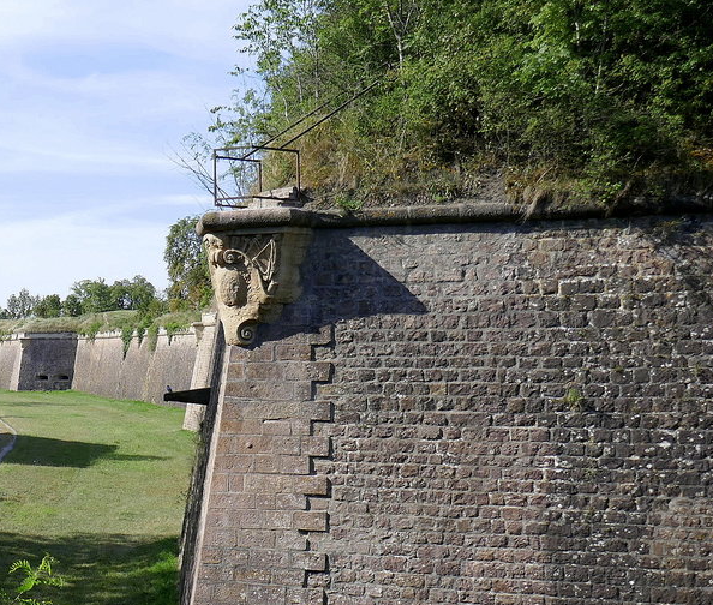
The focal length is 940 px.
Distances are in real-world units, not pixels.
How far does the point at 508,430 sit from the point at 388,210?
2387 millimetres

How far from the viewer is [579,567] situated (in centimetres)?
853

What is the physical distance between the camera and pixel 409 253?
935 centimetres

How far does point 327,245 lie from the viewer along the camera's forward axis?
31.1 ft

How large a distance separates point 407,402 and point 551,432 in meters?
1.33

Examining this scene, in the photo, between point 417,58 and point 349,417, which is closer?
point 349,417

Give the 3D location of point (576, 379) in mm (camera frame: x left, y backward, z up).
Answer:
(-1972, -8824, -709)

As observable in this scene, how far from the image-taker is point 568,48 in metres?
9.36

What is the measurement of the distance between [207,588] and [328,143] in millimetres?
4904

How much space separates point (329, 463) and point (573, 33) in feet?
15.7

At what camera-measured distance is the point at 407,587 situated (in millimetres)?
8724

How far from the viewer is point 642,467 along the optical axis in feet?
28.2

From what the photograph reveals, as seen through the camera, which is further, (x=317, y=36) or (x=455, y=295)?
(x=317, y=36)

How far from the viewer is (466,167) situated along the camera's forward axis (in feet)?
31.6

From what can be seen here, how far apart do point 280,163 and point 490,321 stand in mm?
3216

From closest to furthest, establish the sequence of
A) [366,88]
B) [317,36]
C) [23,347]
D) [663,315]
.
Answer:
[663,315] → [366,88] → [317,36] → [23,347]

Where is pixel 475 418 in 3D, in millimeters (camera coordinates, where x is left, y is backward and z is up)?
(-1089, -8919, -1080)

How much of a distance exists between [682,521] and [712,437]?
774 millimetres

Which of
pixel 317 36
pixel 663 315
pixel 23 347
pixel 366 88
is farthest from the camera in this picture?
pixel 23 347

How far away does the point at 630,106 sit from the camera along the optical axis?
30.3 feet

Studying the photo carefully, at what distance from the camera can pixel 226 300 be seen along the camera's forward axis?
9549mm

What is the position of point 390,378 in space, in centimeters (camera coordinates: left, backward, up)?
(-31, -915, -74)

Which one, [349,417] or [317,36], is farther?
[317,36]
